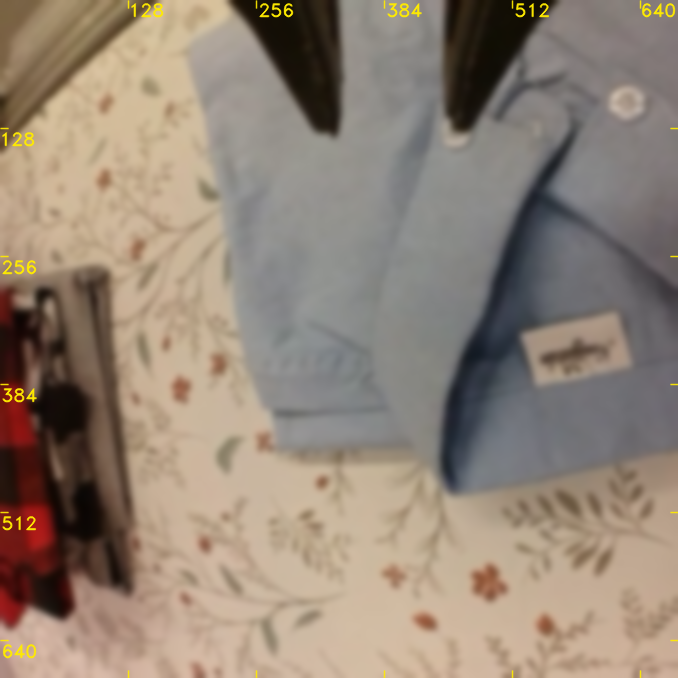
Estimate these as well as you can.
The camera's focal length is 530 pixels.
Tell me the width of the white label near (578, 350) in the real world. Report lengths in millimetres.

18 mm

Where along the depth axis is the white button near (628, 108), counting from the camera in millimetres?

140 mm

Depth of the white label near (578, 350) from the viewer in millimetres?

162 mm

